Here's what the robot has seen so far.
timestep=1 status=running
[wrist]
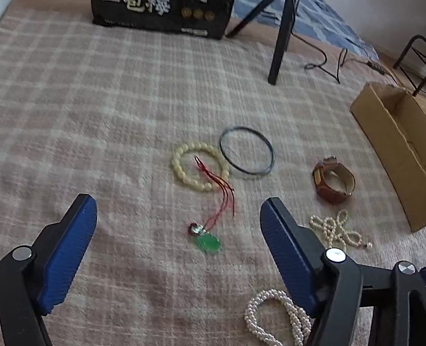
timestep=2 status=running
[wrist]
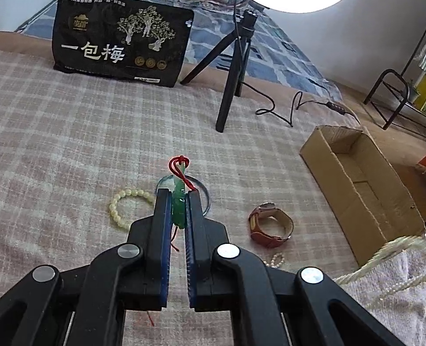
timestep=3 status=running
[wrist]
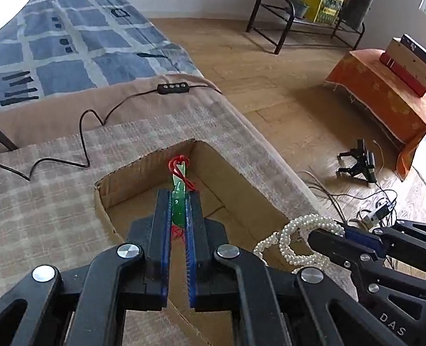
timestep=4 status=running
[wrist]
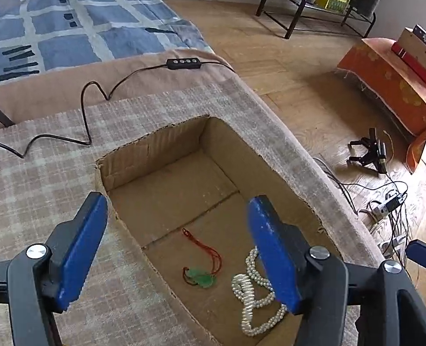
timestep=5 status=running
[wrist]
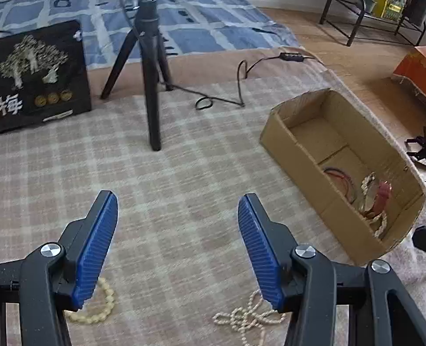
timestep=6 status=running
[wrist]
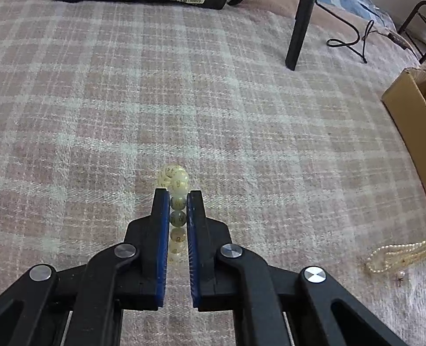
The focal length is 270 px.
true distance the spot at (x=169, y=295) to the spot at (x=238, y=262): 106 mm
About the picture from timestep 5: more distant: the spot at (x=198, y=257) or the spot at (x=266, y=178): the spot at (x=266, y=178)
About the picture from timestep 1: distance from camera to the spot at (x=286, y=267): 90 mm
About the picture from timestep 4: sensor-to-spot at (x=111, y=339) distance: 214 mm
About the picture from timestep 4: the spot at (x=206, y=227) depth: 313 mm
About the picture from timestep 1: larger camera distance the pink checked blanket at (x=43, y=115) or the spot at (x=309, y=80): the spot at (x=309, y=80)
